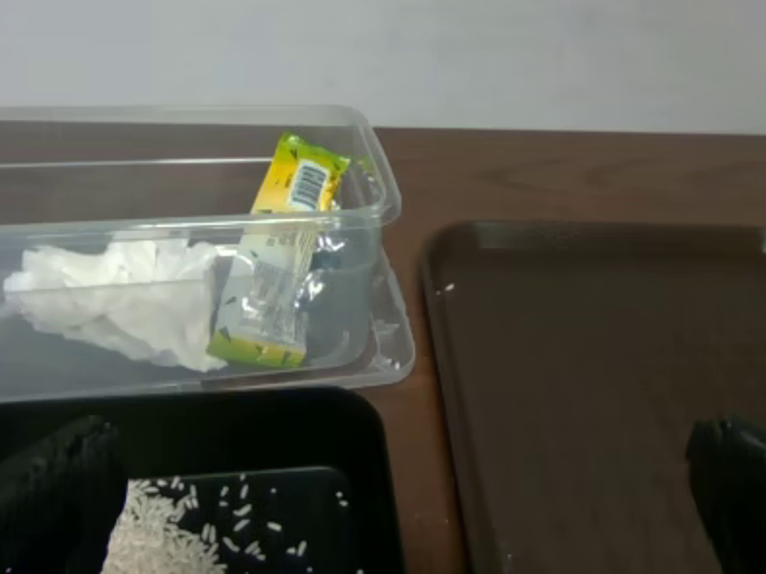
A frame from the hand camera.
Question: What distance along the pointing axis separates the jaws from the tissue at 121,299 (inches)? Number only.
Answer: 8.1

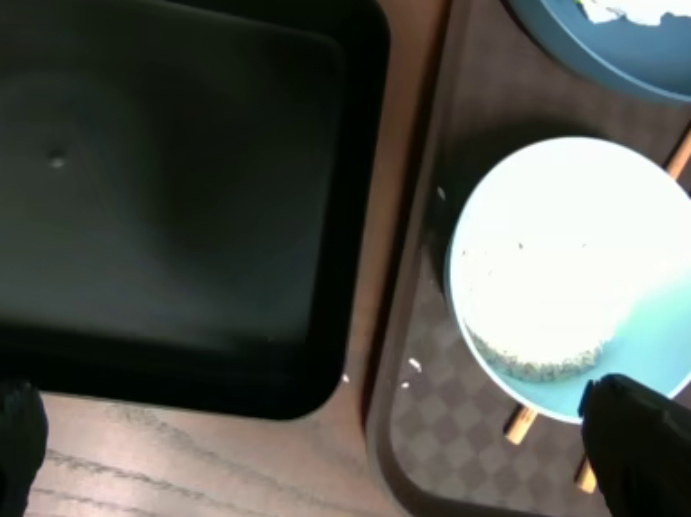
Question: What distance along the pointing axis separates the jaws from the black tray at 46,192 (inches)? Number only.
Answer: 6.7

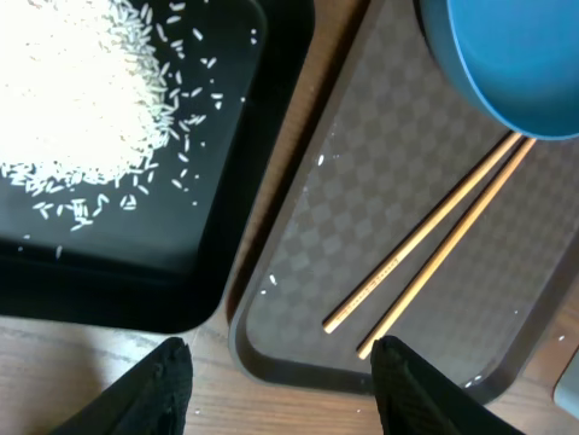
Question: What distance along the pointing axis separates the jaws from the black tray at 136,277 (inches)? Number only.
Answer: 4.8

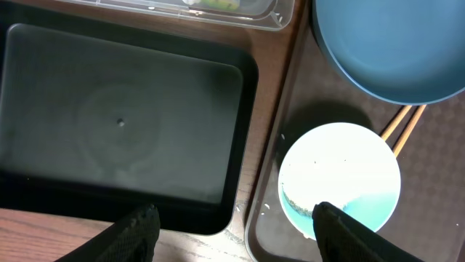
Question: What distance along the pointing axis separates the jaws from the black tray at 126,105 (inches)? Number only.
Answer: 6.9

